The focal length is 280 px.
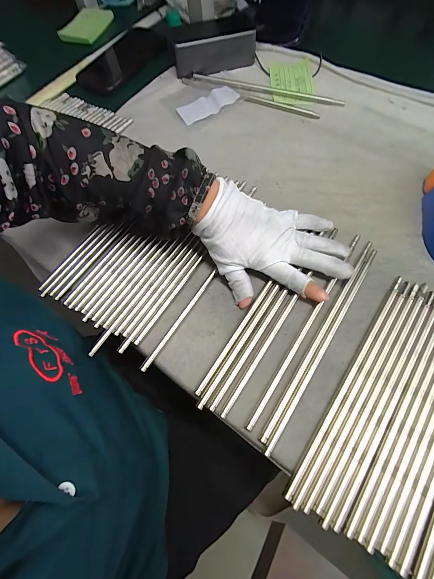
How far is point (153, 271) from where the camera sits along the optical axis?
31.9 centimetres

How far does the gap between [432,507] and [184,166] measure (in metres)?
0.346

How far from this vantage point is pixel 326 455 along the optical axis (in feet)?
0.779

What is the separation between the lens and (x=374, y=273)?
0.307m

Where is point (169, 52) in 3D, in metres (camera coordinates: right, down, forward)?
(-0.082, -0.409, 0.484)

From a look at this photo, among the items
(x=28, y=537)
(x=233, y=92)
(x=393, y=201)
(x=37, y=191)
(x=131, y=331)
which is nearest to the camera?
(x=28, y=537)

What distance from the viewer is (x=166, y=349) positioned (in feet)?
0.936

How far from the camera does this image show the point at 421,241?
1.059 feet

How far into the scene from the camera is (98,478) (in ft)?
0.652

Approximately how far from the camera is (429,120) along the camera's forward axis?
408 millimetres

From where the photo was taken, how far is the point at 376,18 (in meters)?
0.652

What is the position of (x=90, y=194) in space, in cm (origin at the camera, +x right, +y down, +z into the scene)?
(-11.2, -8.5, 25.0)

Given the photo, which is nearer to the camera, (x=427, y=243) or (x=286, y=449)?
(x=286, y=449)

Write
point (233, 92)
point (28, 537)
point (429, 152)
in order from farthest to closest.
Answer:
point (233, 92) > point (429, 152) > point (28, 537)

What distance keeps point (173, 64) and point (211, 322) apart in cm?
47.3

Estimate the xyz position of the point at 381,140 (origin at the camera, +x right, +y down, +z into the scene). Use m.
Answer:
(0.233, -0.210, 0.398)

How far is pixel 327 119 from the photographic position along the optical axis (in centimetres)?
41.7

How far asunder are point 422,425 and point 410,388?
3.1 cm

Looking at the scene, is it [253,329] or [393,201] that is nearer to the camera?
[253,329]

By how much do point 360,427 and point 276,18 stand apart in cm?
60.6

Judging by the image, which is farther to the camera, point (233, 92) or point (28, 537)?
point (233, 92)

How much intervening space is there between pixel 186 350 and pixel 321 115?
15.60 inches

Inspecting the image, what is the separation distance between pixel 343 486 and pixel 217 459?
205 mm
